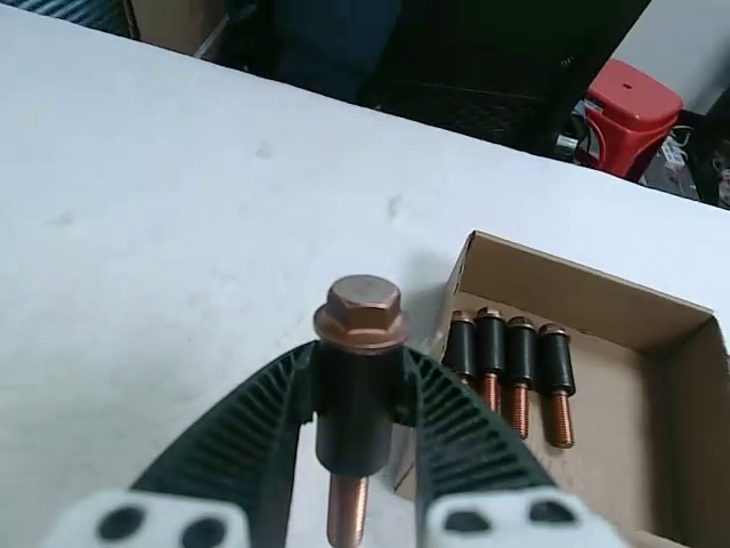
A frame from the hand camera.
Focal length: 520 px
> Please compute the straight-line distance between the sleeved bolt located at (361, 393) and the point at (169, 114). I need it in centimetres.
About 36.3 cm
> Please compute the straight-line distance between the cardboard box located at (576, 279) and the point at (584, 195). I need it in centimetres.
About 15.3 cm
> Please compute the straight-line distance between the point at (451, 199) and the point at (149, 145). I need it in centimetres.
About 23.1 cm
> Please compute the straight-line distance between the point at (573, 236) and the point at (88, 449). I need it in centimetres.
About 34.7 cm
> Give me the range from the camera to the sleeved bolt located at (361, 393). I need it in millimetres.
About 120 mm
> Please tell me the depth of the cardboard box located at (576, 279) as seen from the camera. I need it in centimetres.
About 31.4 cm
